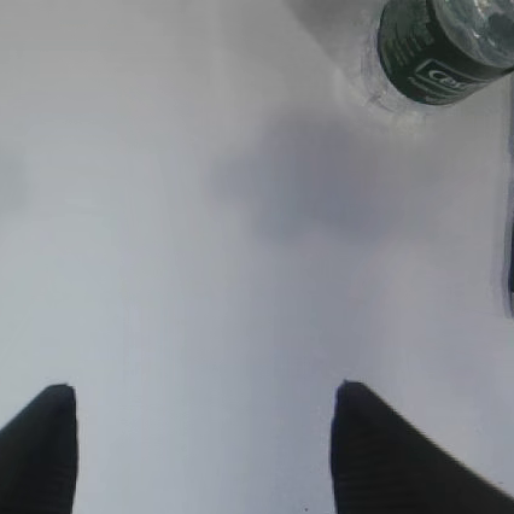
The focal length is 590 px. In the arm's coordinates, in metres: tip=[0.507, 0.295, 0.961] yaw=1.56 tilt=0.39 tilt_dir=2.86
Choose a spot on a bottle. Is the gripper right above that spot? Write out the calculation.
Bottle: at (433, 51)
Going straight down, the gripper lands at: (160, 335)
Gap right in the image ≈ 0.111 m
Gap up in the image ≈ 0.126 m
Image right, in the arm's axes = (cos(yaw), sin(yaw)) = (cos(1.56), sin(1.56)) = (0.011, 1.000)
Image up, in the arm's axes = (-sin(yaw), cos(yaw)) = (-1.000, 0.011)
Move = gap right × image right + gap up × image up = 0.111 × (0.011, 1.000) + 0.126 × (-1.000, 0.011) = (-0.125, 0.112) m
Target = tip + move = (0.507, 0.295) + (-0.125, 0.112) = (0.382, 0.407) m
Distance to move = √((-0.125)² + 0.112²) = 0.168 m
Lined up (within 0.02 m)? 0.168 ≥ 0.02, so no
